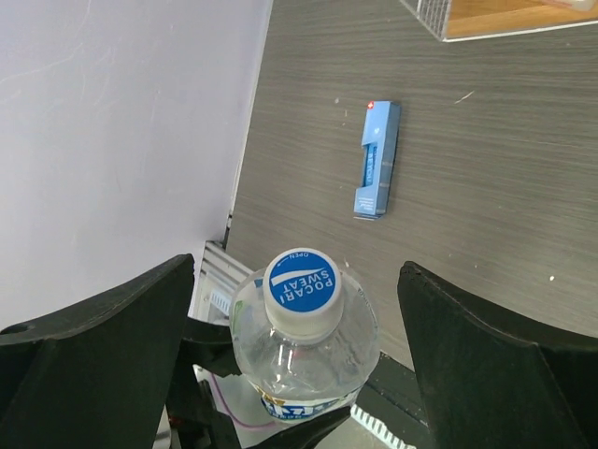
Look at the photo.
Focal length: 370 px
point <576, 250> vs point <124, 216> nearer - point <576, 250>
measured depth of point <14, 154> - 0.56 metres
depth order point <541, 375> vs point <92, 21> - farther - point <92, 21>
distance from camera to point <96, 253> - 0.70 metres
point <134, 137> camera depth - 0.68 metres
